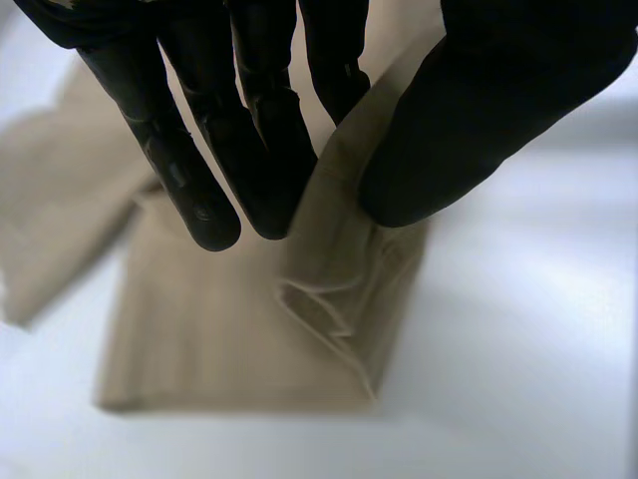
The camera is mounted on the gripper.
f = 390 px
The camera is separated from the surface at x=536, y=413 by 0.184 m.
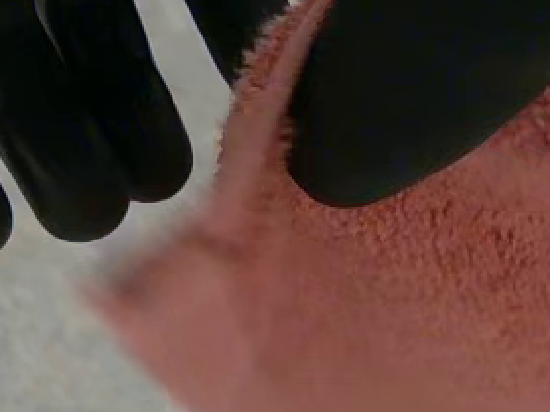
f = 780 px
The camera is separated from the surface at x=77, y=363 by 0.580 m.
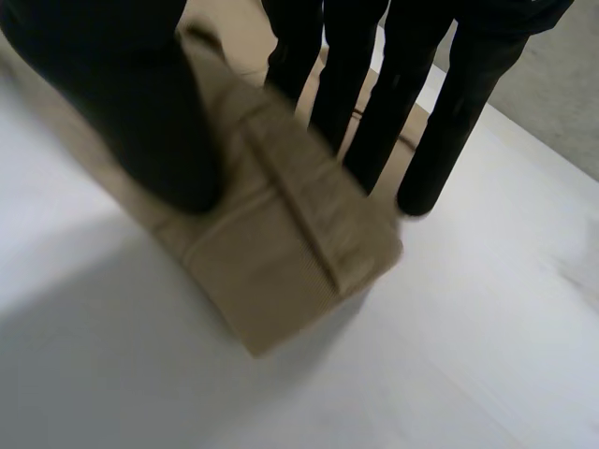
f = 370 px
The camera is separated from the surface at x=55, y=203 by 0.120 m.
